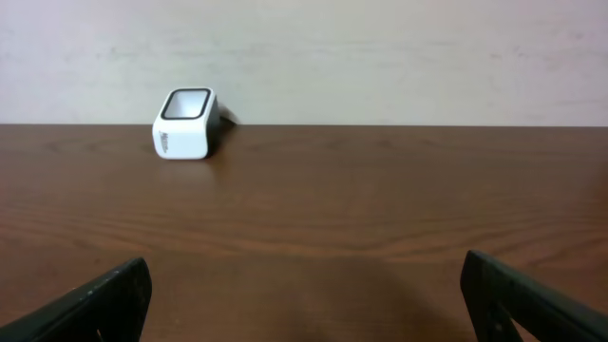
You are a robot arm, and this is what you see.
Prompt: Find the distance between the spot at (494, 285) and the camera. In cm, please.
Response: 8.1

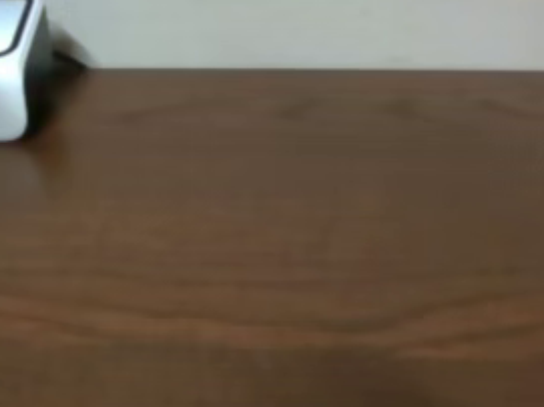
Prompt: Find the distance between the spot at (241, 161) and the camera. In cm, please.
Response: 46.7

